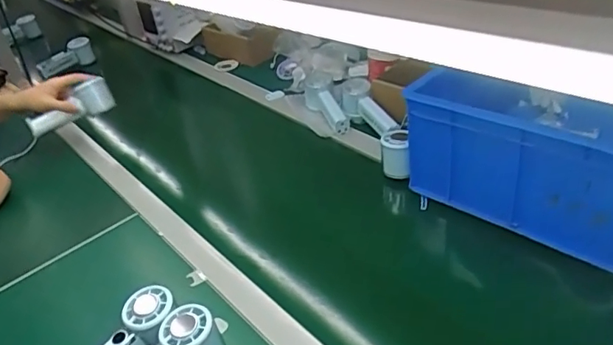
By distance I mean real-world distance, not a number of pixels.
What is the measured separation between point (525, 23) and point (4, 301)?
763 millimetres

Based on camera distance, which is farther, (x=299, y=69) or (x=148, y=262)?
(x=299, y=69)

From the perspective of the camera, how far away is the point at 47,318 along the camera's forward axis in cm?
73.1

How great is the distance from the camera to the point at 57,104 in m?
0.943

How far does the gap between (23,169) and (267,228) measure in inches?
36.35

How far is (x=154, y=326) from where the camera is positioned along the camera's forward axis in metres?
0.561

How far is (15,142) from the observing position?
0.986 metres

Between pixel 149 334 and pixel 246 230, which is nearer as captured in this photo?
pixel 149 334

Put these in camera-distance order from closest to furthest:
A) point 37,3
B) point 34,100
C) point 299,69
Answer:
point 34,100 < point 299,69 < point 37,3

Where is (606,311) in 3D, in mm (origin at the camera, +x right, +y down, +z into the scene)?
(453, 209, 783)

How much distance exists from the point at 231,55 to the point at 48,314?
29.27 inches

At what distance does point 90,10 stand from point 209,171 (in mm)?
628

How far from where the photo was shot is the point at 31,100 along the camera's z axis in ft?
3.119

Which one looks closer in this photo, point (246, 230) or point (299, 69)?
point (299, 69)

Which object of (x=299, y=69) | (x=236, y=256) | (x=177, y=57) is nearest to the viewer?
(x=299, y=69)

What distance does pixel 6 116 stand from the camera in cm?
96.9

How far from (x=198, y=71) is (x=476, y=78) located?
705mm

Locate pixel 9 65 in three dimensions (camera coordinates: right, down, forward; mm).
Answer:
(-717, -257, 1252)

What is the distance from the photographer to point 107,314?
2.441 ft

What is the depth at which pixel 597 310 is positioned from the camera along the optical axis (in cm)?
79.5

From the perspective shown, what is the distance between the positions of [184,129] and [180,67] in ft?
1.171

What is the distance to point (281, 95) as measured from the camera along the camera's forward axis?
1061 millimetres

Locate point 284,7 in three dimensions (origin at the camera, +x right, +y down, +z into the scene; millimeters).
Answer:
(-12, -92, 291)
